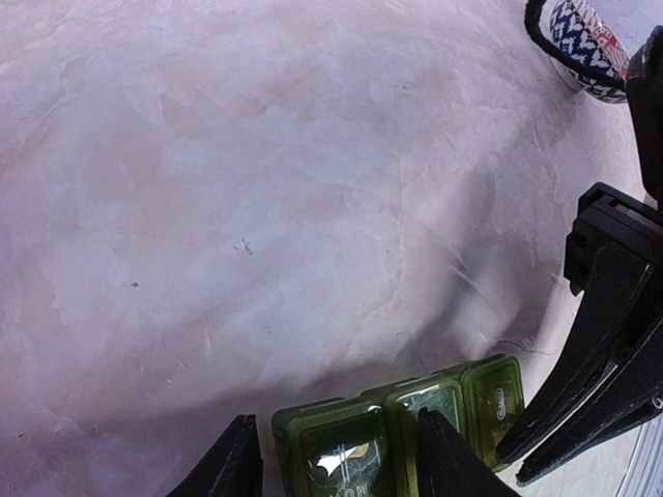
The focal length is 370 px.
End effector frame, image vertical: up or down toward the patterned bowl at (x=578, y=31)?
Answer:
up
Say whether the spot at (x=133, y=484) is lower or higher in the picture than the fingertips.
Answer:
lower
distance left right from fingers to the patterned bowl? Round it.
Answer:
right: 0.19 m
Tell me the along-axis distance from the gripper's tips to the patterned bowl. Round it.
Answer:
0.19 m
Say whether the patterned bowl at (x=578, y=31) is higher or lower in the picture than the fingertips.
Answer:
higher
